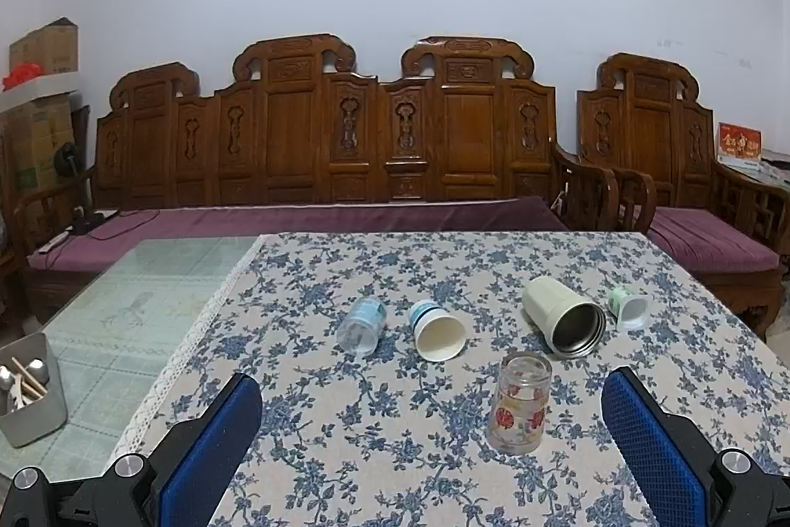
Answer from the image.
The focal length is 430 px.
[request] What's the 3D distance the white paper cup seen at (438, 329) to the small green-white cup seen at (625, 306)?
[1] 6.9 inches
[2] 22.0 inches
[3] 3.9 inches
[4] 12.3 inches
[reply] [4]
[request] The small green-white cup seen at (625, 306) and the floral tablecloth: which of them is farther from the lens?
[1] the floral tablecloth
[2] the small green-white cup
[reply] [2]
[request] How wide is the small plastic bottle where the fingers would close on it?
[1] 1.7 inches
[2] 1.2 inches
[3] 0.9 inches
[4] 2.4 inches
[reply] [4]
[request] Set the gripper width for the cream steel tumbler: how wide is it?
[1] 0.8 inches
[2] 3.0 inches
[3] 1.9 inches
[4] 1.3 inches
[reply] [2]
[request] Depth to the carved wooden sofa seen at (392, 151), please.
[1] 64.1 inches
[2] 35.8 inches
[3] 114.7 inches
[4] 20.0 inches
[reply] [1]
